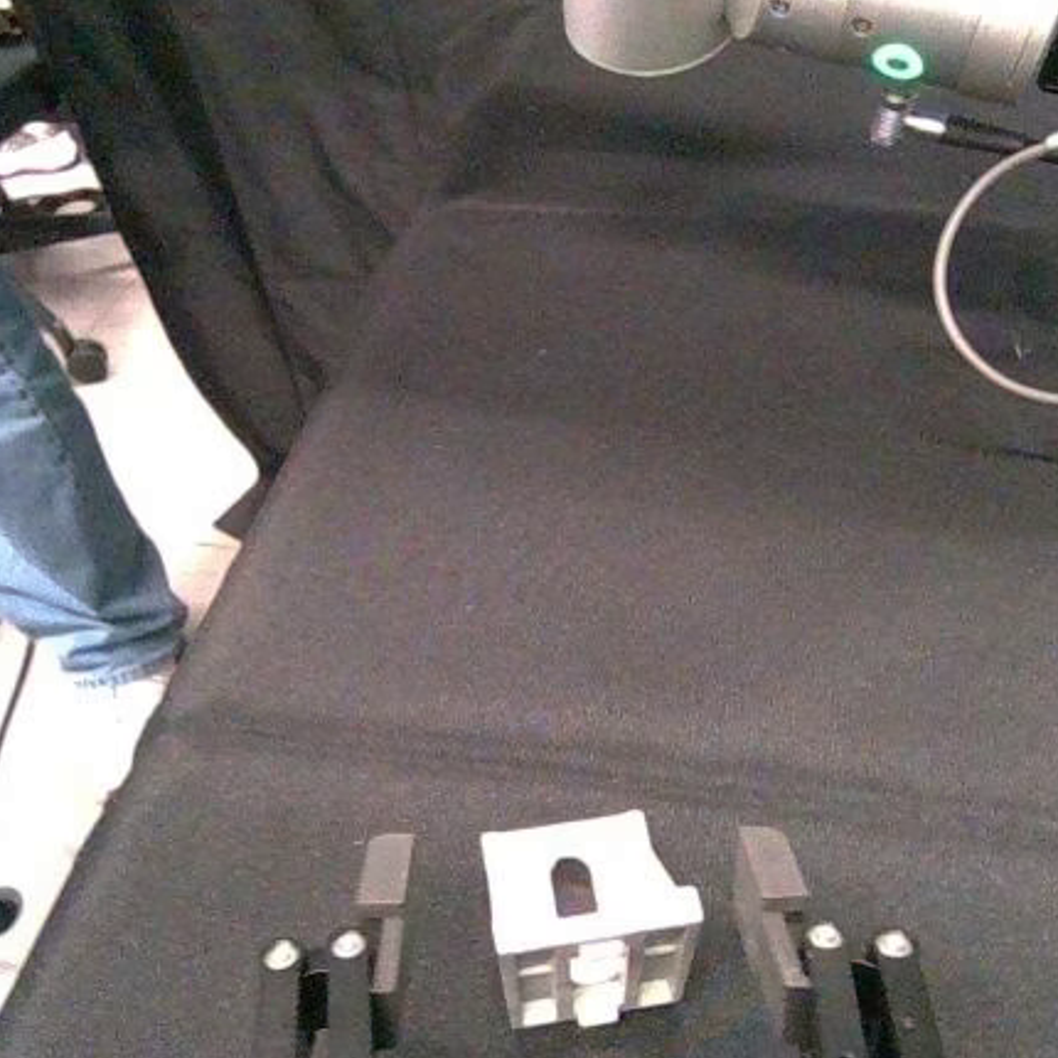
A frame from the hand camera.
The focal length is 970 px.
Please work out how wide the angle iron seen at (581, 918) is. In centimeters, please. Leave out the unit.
3.5
